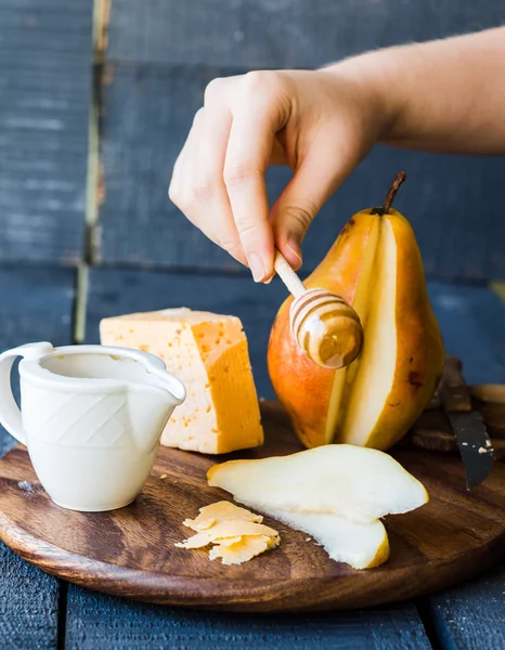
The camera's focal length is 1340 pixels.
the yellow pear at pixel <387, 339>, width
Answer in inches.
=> 3.4
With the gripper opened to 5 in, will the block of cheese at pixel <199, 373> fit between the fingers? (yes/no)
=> yes
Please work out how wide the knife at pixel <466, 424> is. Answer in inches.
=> 0.6
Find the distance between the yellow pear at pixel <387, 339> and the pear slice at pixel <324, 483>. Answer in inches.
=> 3.9
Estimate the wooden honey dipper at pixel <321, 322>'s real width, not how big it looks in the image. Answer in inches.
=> 1.1
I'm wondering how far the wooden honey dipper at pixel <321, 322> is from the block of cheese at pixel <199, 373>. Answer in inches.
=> 3.9
